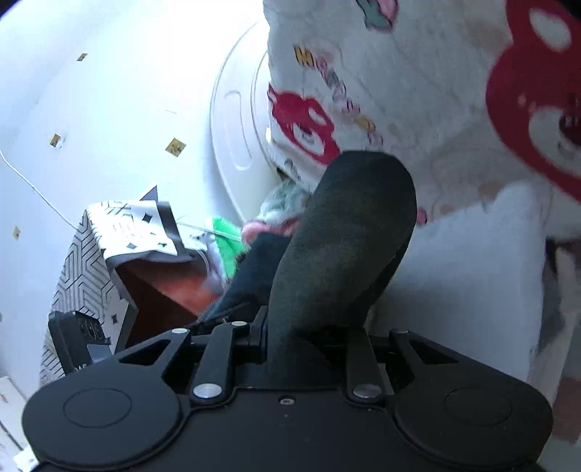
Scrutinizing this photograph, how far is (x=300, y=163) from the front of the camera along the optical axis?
67.4 cm

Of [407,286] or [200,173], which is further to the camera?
[200,173]

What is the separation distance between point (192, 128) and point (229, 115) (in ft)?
0.59

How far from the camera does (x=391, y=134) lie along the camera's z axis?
346 mm

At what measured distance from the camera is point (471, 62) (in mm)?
160

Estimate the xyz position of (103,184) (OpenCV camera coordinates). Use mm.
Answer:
(-779, -287, 942)

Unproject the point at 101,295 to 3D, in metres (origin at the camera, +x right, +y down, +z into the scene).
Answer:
(-0.300, 0.070, 0.364)

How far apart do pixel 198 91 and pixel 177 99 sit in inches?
3.81

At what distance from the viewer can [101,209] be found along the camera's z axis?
15.26 inches

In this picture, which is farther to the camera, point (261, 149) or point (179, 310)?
point (261, 149)

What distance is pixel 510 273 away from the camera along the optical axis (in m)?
0.15

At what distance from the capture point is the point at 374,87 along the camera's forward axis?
0.29 metres

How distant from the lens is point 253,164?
98.0 cm

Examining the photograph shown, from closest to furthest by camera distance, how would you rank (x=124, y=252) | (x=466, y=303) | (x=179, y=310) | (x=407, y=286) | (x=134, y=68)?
(x=466, y=303) < (x=407, y=286) < (x=124, y=252) < (x=179, y=310) < (x=134, y=68)

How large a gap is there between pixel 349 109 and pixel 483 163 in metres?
0.21

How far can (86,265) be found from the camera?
0.37m

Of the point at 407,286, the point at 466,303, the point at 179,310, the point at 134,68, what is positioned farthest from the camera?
the point at 134,68

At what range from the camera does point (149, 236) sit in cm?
39.8

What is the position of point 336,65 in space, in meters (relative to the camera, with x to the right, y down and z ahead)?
(0.068, -0.256, 0.306)

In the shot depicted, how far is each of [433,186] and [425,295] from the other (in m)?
0.25

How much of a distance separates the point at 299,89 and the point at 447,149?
28.0 cm

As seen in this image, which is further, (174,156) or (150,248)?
(174,156)

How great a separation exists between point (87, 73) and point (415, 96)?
1.36m
